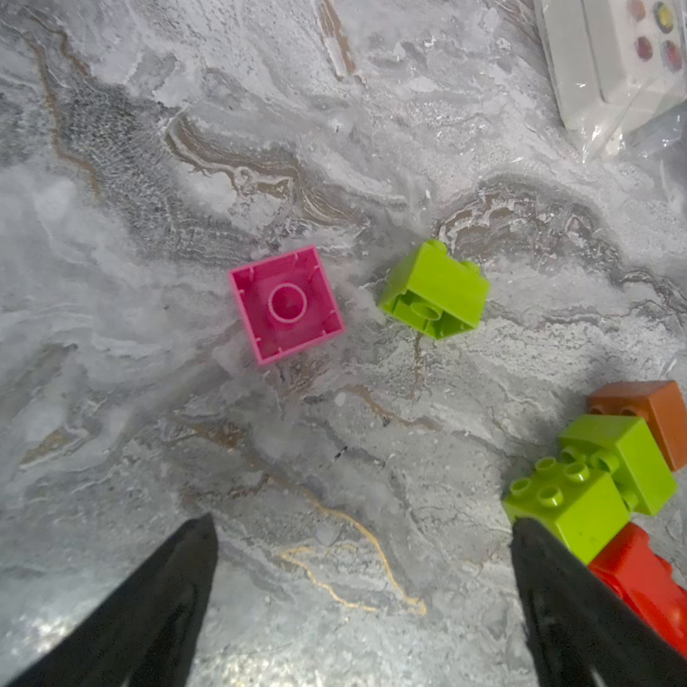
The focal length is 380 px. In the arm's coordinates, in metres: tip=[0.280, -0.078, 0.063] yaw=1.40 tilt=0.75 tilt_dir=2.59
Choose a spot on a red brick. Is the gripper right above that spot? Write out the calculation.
Red brick: pixel (667, 600)
Going straight down, the gripper lands at: (316, 499)
Gap right in the image ~ 0.135 m
Gap up in the image ~ -0.038 m
Image right, in the arm's axes = (cos(yaw), sin(yaw)) = (cos(1.40), sin(1.40)) = (0.170, 0.985)
Image up, in the arm's axes = (-sin(yaw), cos(yaw)) = (-0.985, 0.170)
Move = gap right * image right + gap up * image up = 0.135 * (0.170, 0.985) + (-0.038) * (-0.985, 0.170) = (0.060, 0.127) m
Target = tip + move = (0.280, -0.078) + (0.060, 0.127) = (0.340, 0.049) m
Length of the move = sqrt(0.060**2 + 0.127**2) = 0.140 m
Lined up (within 0.02 m)? 0.140 >= 0.02, so no
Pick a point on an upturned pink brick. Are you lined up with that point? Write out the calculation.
Upturned pink brick: pixel (287, 303)
Going straight down, the gripper lands at: (316, 499)
Gap right in the image ~ -0.017 m
Gap up in the image ~ 0.067 m
Image right, in the arm's axes = (cos(yaw), sin(yaw)) = (cos(1.40), sin(1.40)) = (0.170, 0.985)
Image up, in the arm's axes = (-sin(yaw), cos(yaw)) = (-0.985, 0.170)
Move = gap right * image right + gap up * image up = -0.017 * (0.170, 0.985) + 0.067 * (-0.985, 0.170) = (-0.069, -0.005) m
Target = tip + move = (0.280, -0.078) + (-0.069, -0.005) = (0.211, -0.083) m
Length of the move = sqrt((-0.069)**2 + (-0.005)**2) = 0.069 m
Lined up (within 0.02 m)? 0.069 >= 0.02, so no
